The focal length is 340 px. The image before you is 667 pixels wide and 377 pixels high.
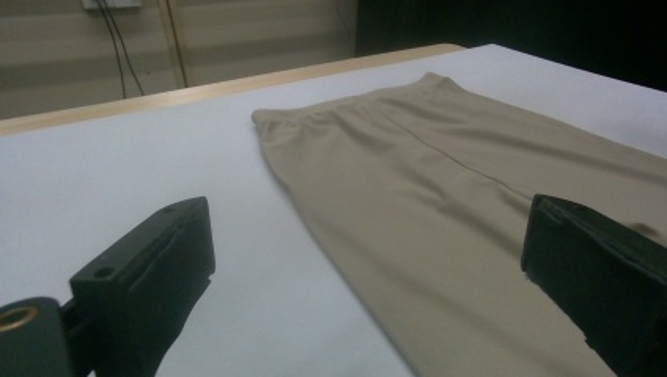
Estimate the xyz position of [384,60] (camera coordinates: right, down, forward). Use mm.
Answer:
(92, -233, 617)

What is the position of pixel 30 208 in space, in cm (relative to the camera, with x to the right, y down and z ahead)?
(-21.5, 1.4, 24.1)

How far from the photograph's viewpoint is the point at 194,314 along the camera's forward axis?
7.17 inches

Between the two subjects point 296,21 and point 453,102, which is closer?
point 453,102

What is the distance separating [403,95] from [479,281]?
0.28 meters

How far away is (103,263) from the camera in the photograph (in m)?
0.06

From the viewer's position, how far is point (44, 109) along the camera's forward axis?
1.18 m

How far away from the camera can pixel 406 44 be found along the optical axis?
4.912 feet

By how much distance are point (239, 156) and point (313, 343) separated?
186 millimetres

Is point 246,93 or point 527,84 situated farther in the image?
point 527,84

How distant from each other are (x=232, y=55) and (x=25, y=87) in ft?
2.42

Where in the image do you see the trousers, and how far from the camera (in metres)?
[439, 189], 0.277 metres

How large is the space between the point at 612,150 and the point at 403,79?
0.846 feet

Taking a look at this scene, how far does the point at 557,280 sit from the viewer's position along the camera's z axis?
0.08m

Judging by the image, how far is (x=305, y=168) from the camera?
11.48 inches

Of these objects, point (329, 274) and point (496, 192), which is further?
point (496, 192)

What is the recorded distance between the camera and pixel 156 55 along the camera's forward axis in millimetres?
1331

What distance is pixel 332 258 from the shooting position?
21.7 cm
